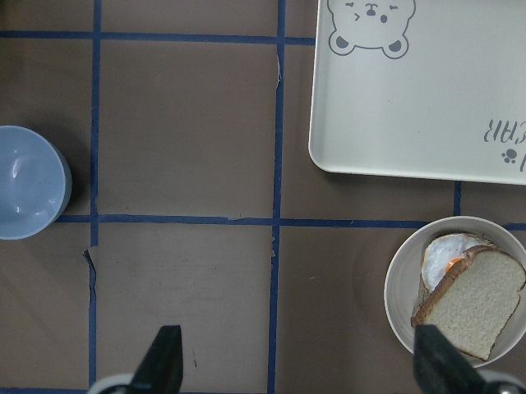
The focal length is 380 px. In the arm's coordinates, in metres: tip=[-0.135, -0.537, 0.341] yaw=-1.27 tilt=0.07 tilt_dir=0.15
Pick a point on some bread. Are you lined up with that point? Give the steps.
Bread: pixel (472, 304)
Where the gripper would land: (272, 232)
Gap right in the image ≈ 0.247 m
Gap up in the image ≈ -0.089 m
Image right, in the arm's axes = (cos(yaw), sin(yaw)) = (cos(-1.27), sin(-1.27)) = (0.296, -0.955)
Image up, in the arm's axes = (-sin(yaw), cos(yaw)) = (0.955, 0.296)
Move = gap right * image right + gap up * image up = 0.247 * (0.296, -0.955) + (-0.089) * (0.955, 0.296) = (-0.012, -0.262) m
Target = tip + move = (-0.135, -0.537) + (-0.012, -0.262) = (-0.147, -0.799) m
Length of the move = sqrt((-0.012)^2 + (-0.262)^2) = 0.262 m
Lined up (within 0.02 m)? 0.262 >= 0.02, so no
